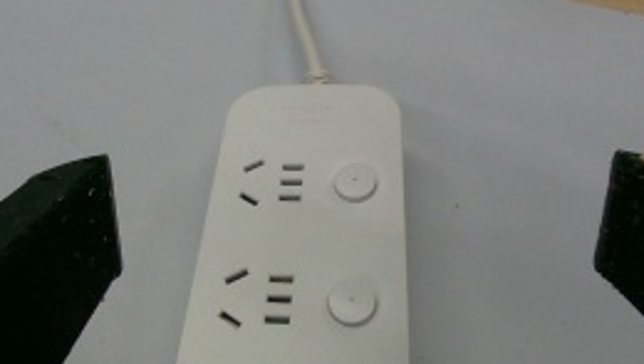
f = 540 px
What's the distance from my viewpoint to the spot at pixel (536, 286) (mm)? 196 mm.
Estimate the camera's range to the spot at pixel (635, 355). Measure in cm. 18.1 cm.
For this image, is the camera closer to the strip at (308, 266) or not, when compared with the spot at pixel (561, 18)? Yes.
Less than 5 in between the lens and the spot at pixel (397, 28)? No.
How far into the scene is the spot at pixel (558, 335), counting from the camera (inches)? 7.3 in.
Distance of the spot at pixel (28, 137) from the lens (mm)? 256 mm.
